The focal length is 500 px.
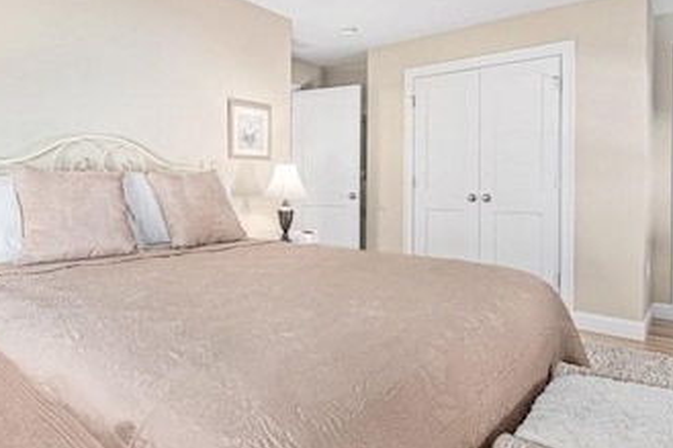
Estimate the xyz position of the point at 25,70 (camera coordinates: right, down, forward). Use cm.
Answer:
(-164, -81, 243)

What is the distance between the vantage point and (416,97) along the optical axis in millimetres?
4655

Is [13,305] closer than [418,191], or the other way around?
[13,305]

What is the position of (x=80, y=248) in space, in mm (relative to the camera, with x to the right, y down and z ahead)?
(-1096, 95, 2054)

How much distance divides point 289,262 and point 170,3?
208cm

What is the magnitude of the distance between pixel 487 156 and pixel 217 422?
154 inches

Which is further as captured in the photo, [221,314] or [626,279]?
[626,279]

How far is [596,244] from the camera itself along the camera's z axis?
12.8 feet

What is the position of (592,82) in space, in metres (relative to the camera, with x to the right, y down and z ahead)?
(1.88, -1.07, 3.78)

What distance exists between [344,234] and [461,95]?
1.80m

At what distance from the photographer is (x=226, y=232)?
105 inches

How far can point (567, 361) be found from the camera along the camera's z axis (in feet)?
6.61

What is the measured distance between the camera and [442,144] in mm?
4541

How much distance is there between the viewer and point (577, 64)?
3.82 metres

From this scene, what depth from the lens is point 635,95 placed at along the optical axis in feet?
11.9

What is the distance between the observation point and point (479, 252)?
4449 mm

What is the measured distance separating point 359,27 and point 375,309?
3514 millimetres

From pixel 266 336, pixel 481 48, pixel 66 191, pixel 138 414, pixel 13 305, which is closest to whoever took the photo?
pixel 138 414

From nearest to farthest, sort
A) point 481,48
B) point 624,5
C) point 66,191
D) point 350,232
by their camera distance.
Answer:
point 66,191, point 624,5, point 481,48, point 350,232

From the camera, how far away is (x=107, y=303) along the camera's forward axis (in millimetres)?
1385

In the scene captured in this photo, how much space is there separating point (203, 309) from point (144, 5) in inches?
95.2

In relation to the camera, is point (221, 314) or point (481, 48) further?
point (481, 48)

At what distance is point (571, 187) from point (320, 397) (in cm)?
357
